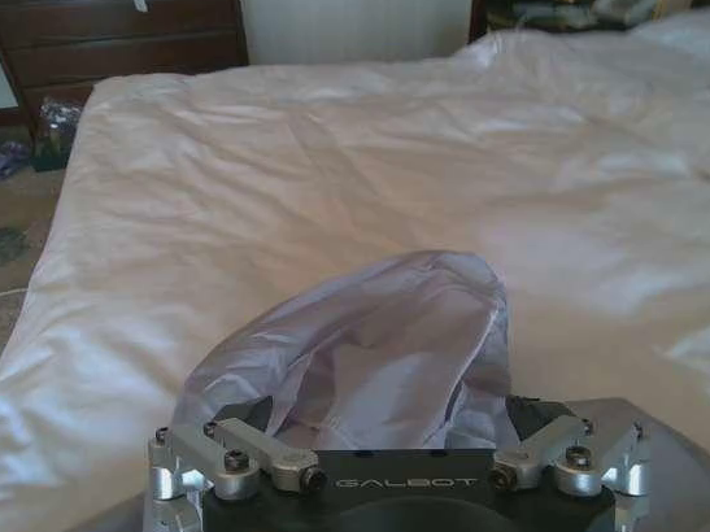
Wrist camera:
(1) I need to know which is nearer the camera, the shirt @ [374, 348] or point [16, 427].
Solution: shirt @ [374, 348]
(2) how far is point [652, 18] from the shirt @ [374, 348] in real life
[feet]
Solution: 7.2
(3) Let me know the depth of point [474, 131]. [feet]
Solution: 3.5
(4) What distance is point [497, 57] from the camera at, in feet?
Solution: 5.1
